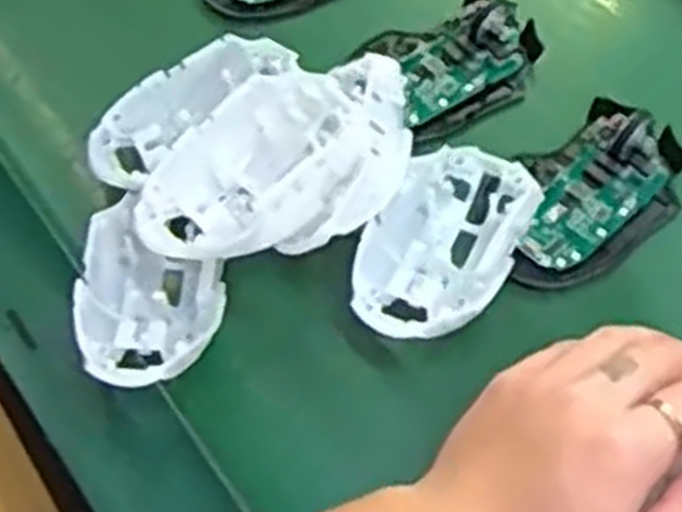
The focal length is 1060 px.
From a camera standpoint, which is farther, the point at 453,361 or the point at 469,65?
the point at 469,65

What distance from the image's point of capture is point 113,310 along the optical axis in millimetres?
499

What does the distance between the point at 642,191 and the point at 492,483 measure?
198mm

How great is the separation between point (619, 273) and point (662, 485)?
0.139 metres

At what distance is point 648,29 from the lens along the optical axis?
583 mm

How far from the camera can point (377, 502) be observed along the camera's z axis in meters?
0.424

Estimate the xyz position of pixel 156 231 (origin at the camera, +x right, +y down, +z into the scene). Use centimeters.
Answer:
(-8.6, -1.1, 48.8)

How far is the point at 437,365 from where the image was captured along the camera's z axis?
49.9cm

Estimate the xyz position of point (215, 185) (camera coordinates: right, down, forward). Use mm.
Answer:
(-60, -34, 505)

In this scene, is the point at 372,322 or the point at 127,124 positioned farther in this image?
the point at 127,124

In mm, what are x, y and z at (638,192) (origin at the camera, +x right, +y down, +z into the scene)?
(148, -32, 535)

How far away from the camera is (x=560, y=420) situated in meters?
0.406

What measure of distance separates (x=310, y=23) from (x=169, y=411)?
241 mm

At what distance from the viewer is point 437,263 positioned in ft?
1.669

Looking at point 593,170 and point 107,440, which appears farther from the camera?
point 593,170

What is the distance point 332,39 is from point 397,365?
20.2 cm

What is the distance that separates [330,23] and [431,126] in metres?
0.094

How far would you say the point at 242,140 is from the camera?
51.2 cm

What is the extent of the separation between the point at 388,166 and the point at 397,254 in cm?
4.3

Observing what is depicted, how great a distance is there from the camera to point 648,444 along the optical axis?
1.292ft

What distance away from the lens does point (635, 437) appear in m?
0.393
